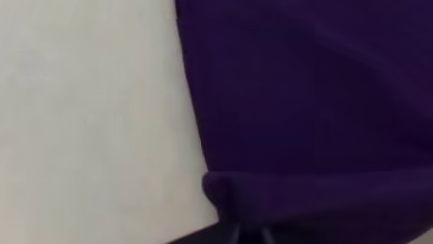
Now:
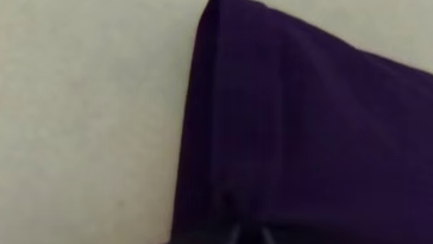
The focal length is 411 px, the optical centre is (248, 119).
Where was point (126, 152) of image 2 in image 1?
[130, 150]
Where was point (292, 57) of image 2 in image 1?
[204, 55]
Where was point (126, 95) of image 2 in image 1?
[119, 120]
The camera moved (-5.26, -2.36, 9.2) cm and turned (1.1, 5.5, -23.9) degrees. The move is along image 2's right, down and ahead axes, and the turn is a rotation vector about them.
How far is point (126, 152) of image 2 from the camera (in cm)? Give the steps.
Match in image 1: (130, 150)
Lens distortion: small
Without the rotation = (130, 150) rotated by (-1.1, -5.5, 23.9) degrees = (83, 98)
Shift in y = 98 - 152 = -54 px
Pixels from centre = 98 - 119 = -21 px
Depth = (focal length × move down - pixels from centre × move ahead) / shift = (411 × (-2.36) - (-21) × 9.2) / (-54) = (-969.96 - (-193.2)) / (-54) = -776.76 / (-54) = 14.4 cm
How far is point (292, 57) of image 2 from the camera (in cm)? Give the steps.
Match in image 1: (204, 55)
Lens distortion: small
Without the rotation = (204, 55) rotated by (-1.1, -5.5, 23.9) degrees = (193, 42)
Shift in x = 193 - 292 = -99 px
Pixels from centre = 193 - 248 = -55 px
Depth = (focal length × move right - pixels from centre × move ahead) / shift = (411 × (-5.26) - (-55) × 9.2) / (-99) = (-2161.86 - (-506)) / (-99) = -1655.86 / (-99) = 16.7 cm
